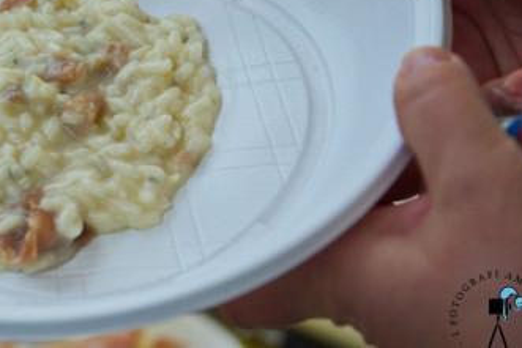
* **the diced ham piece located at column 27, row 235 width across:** 1.8 cm.
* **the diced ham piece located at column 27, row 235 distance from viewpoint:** 37.4 cm.
